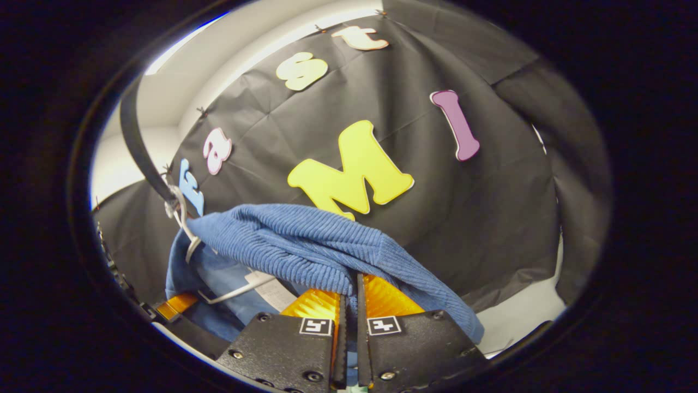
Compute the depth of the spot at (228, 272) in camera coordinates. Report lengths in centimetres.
16 centimetres
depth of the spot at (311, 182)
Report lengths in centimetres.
57 centimetres
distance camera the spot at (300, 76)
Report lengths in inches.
20 inches
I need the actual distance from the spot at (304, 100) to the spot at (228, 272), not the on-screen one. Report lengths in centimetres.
64 centimetres
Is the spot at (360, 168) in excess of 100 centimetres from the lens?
nope
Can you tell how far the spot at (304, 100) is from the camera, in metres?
0.53 metres
